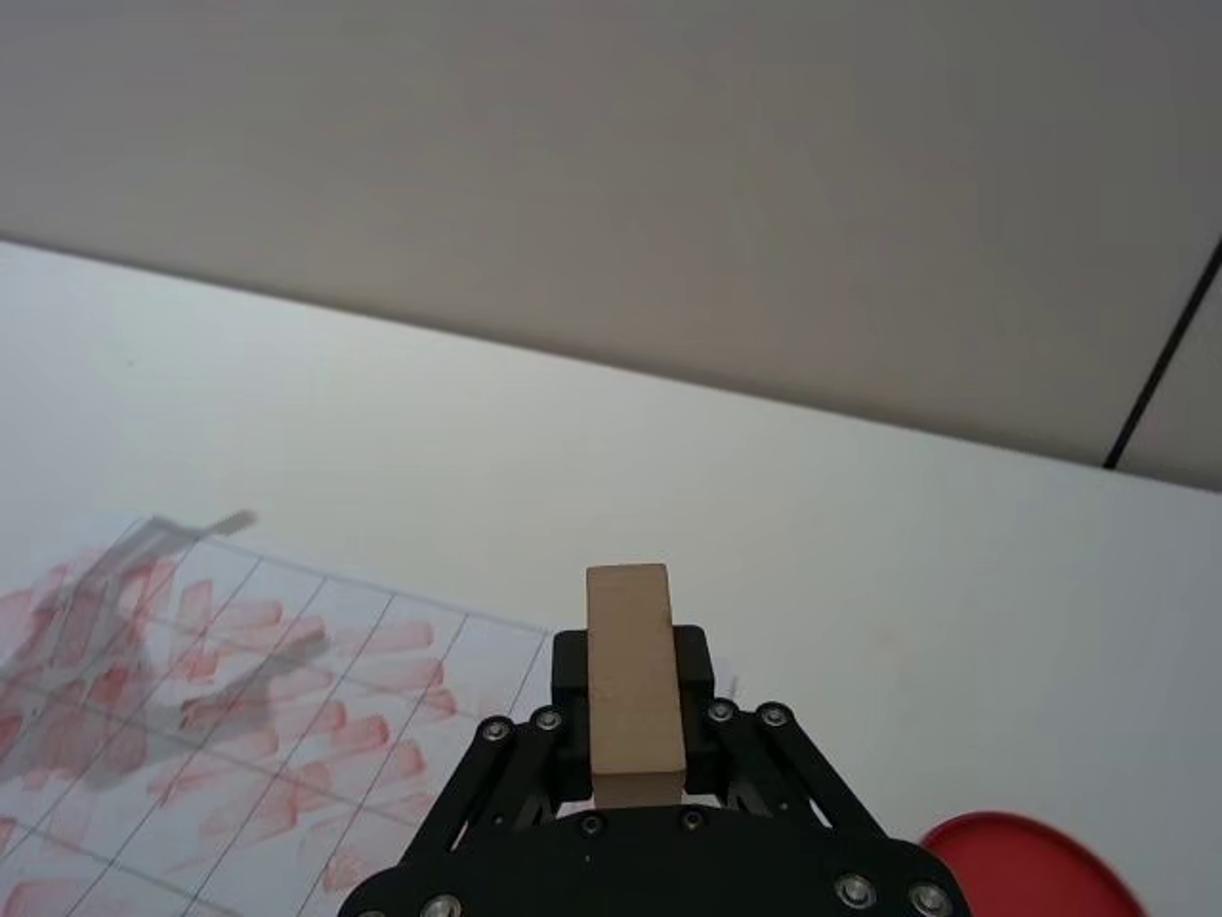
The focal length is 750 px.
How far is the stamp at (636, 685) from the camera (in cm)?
14.2
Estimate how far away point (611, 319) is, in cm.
41.9
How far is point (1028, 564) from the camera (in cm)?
30.6
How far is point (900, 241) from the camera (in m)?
0.334
